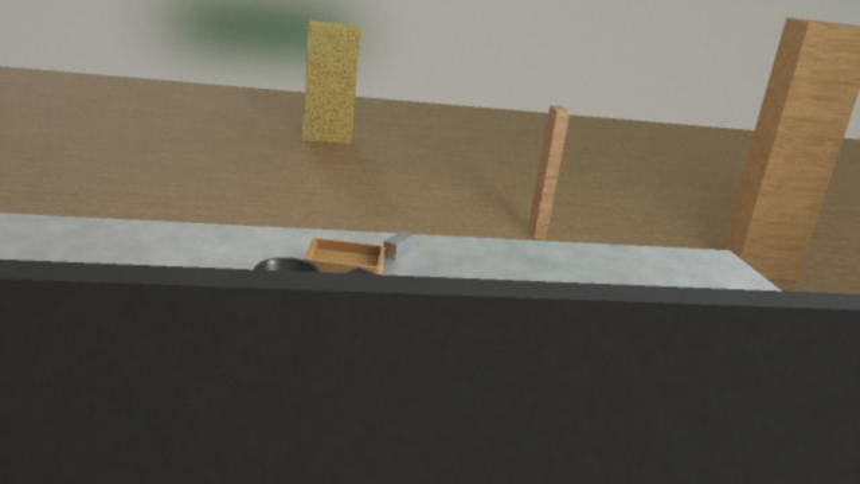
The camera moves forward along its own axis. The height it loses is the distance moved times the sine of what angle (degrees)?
22

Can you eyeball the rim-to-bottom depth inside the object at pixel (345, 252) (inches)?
0.6

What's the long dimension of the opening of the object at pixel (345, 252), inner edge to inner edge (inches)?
3.7

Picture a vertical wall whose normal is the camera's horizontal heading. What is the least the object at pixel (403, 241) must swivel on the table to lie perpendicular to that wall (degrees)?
24

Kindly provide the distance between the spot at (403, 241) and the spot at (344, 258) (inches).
3.6

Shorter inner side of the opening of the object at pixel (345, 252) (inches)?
2.8

